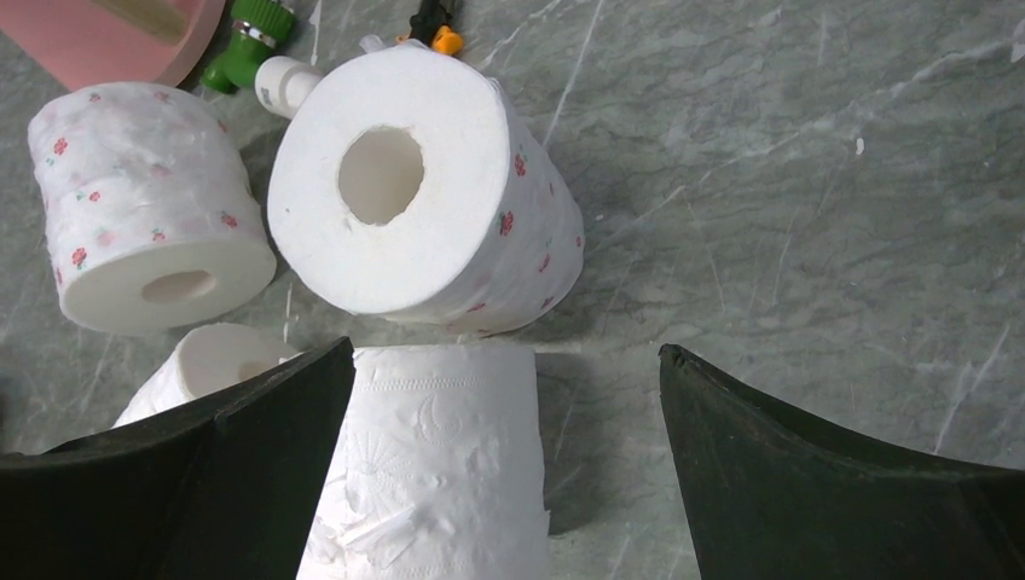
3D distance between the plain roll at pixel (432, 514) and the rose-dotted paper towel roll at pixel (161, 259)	21 cm.
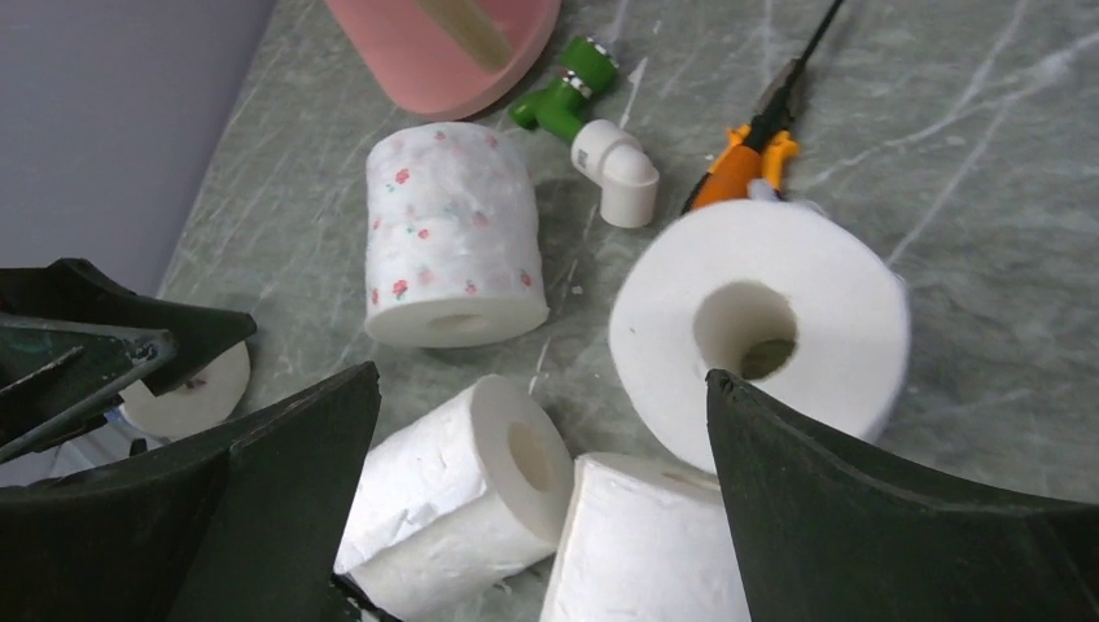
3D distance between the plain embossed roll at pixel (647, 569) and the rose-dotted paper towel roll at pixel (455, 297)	17 cm.
